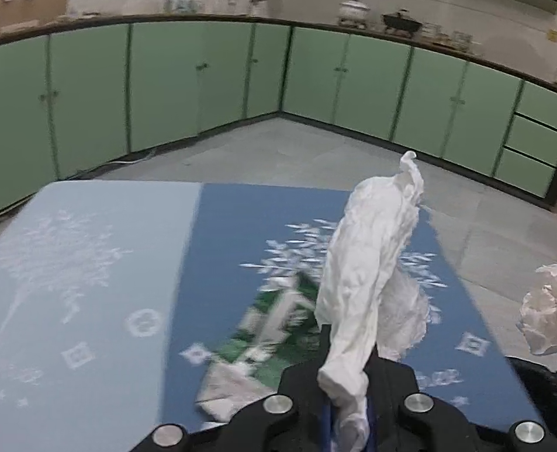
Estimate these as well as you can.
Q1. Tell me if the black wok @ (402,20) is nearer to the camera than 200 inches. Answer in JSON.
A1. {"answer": true}

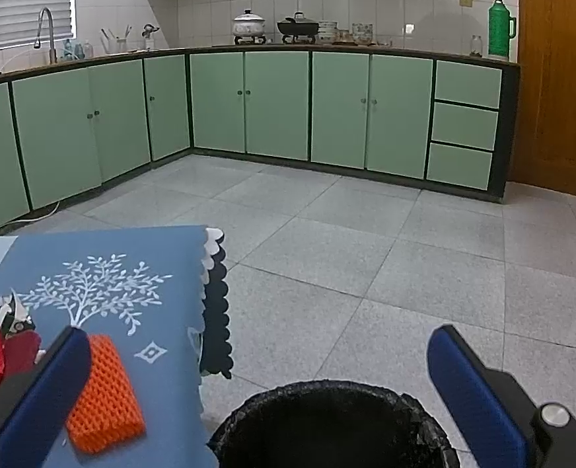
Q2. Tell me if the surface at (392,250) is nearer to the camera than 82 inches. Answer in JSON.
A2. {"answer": true}

